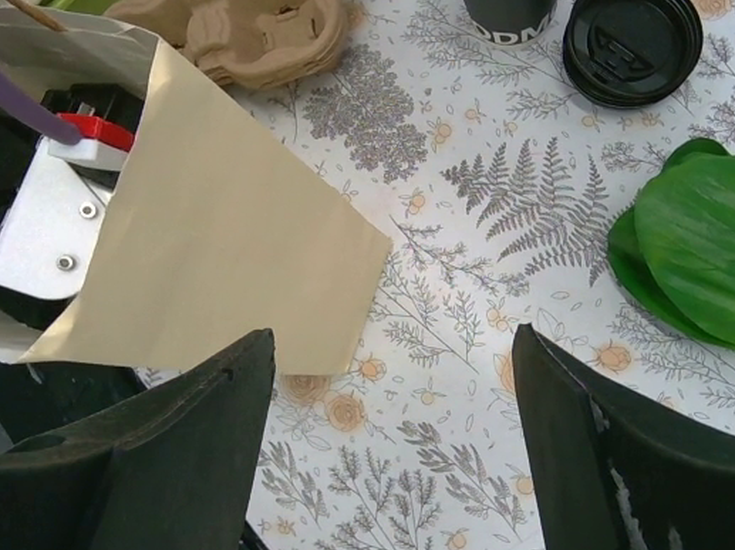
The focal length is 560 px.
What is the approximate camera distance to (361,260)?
1.265 ft

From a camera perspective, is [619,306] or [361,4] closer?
[619,306]

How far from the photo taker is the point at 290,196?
0.28 metres

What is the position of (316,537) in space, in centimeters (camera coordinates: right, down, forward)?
(-3.8, 19.5, 41.6)

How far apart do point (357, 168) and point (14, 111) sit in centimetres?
30.0

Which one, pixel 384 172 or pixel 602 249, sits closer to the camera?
pixel 602 249

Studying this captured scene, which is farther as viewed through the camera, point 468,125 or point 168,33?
point 168,33

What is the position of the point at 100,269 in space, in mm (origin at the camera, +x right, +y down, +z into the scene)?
(-86, -2, 184)

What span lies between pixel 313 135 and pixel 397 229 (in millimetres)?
113

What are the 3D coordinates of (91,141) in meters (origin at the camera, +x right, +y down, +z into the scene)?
(-0.095, -0.046, 0.196)

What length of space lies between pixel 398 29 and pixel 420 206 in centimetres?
15.7

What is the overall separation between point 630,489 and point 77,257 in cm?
19.2

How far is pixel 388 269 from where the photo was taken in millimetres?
432

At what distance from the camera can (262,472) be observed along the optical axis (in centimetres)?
43.7

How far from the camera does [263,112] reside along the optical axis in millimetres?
492

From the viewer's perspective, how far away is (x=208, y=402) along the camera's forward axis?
0.10 m

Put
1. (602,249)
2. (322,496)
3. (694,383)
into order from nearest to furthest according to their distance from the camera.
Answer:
(694,383), (602,249), (322,496)

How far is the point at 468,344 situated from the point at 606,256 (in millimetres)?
116

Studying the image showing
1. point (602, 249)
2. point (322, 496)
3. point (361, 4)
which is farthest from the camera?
point (361, 4)

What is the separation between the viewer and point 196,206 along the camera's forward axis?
0.706ft

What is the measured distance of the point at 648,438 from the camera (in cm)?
7.5

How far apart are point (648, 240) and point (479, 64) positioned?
0.20m

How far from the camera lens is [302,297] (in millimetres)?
317
